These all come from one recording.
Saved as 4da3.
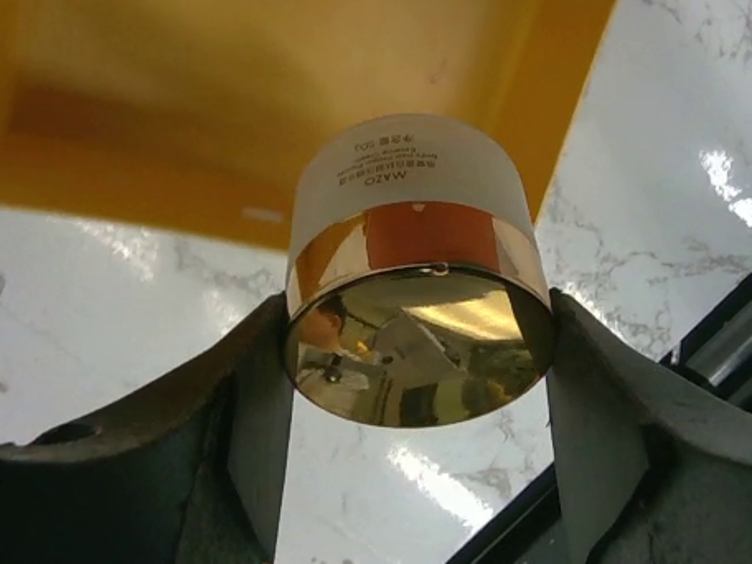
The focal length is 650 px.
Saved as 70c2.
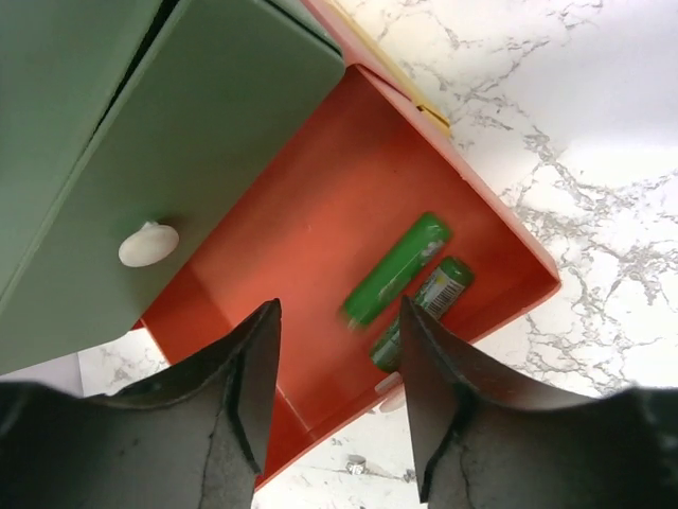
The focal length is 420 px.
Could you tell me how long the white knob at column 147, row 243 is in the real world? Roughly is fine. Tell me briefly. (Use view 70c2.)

Taking its longest dimension, the white knob at column 147, row 243 measures about 0.02 m.

